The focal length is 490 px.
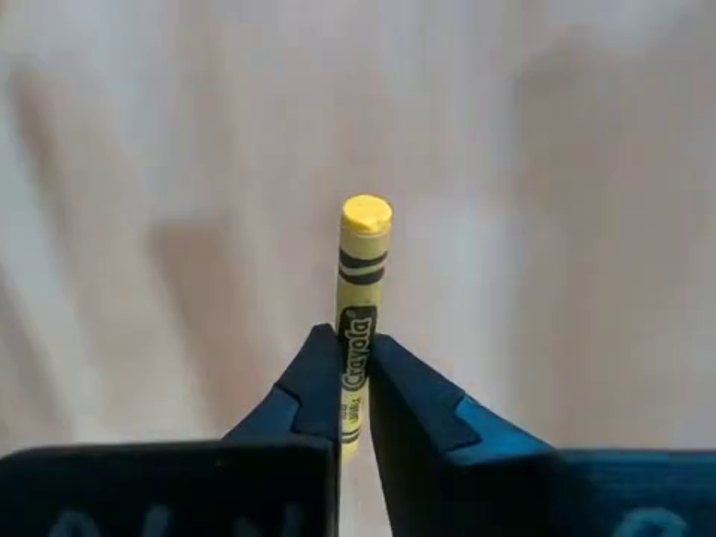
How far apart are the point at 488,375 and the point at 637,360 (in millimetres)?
48

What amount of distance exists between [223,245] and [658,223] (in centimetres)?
14.4

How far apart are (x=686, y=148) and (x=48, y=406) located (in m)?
0.297

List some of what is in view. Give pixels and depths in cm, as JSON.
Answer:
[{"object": "yellow crayon", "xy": [358, 299], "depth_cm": 8.9}]

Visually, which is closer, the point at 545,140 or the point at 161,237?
the point at 545,140

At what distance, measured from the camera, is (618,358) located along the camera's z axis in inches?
6.69

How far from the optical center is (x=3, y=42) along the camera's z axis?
16.5cm

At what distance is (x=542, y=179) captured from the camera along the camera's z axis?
0.151 metres

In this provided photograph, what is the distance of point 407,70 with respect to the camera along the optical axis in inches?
5.71

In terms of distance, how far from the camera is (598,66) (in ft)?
0.446

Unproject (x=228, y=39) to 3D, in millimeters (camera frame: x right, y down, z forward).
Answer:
(-41, -73, 150)

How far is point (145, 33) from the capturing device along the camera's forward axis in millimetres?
154

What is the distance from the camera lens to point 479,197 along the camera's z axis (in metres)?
0.157

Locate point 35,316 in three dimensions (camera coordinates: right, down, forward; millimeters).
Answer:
(-155, 23, 219)

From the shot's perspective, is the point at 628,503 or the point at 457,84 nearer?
the point at 628,503

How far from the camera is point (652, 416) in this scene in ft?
0.578

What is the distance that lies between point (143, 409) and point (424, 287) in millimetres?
153

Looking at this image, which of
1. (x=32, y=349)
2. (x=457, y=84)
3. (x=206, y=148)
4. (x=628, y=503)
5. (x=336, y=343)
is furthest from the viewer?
(x=32, y=349)
